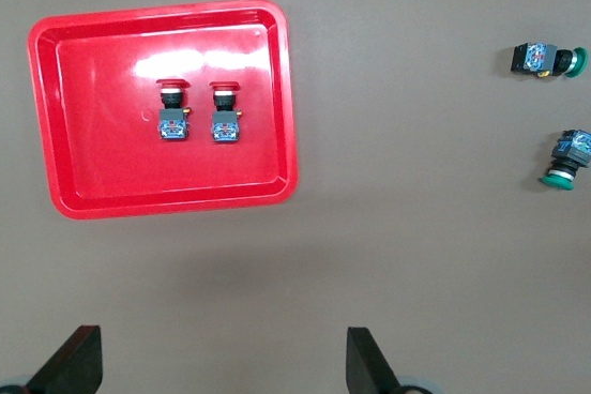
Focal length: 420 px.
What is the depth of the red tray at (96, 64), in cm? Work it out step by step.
Actual size ~ 32.9 cm
Edges: (38, 120), (290, 99)
Apparent size = sqrt((290 - 38)**2 + (120 - 99)**2) = 253 px
Distance from the camera = focal length * actual size / apparent size = 420 * 32.9 / 253 = 54.6 cm
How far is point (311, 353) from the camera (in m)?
0.619
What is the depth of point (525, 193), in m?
0.583
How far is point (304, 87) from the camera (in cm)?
56.0
